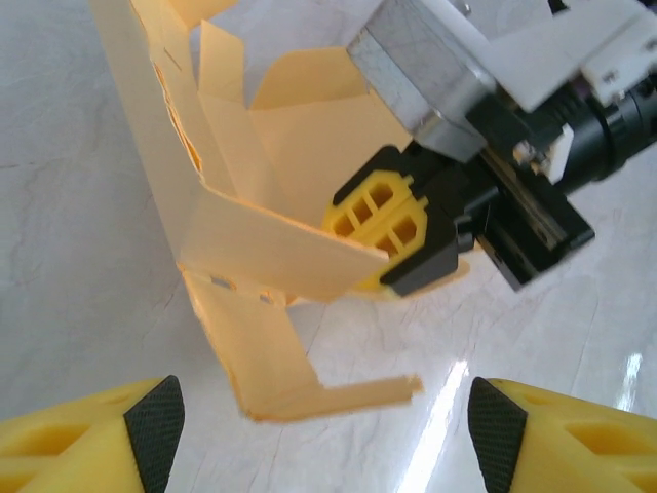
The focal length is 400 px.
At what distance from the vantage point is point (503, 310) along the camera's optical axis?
27.6cm

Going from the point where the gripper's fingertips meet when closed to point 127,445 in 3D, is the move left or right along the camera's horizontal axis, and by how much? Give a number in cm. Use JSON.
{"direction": "left", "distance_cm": 3.4}

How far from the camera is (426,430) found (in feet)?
0.750

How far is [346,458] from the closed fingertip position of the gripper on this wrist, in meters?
0.140

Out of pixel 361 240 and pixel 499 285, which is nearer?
pixel 361 240

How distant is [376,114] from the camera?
311 mm

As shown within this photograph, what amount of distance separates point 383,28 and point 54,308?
19.6 cm

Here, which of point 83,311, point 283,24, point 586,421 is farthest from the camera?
point 283,24

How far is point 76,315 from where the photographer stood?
0.200m

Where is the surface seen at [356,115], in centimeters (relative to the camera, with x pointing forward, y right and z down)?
(30.6, 2.6, -10.0)

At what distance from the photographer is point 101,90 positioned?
253 millimetres

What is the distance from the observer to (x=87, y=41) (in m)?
0.264

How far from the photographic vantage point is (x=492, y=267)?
288mm

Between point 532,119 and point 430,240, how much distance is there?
65mm

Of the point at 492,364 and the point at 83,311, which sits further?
the point at 492,364

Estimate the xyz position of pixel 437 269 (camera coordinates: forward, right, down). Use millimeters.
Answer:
(180, 51, 10)

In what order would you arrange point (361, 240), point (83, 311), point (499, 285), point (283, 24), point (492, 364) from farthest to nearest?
1. point (283, 24)
2. point (499, 285)
3. point (492, 364)
4. point (83, 311)
5. point (361, 240)

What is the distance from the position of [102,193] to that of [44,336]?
8.2 centimetres

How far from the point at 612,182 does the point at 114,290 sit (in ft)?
1.367

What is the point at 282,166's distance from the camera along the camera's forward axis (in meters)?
0.271

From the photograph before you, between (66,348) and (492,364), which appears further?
(492,364)

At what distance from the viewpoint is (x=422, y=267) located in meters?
0.165

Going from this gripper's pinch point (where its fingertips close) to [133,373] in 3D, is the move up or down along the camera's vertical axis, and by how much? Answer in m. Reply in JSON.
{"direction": "down", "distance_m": 0.027}

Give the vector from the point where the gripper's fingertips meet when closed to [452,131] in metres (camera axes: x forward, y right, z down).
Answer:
(0.018, 0.035, -0.067)

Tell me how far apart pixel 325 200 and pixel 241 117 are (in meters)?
0.081

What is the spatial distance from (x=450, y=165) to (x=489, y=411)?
0.104m

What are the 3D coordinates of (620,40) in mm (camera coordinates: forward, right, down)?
(94, 70, -49)
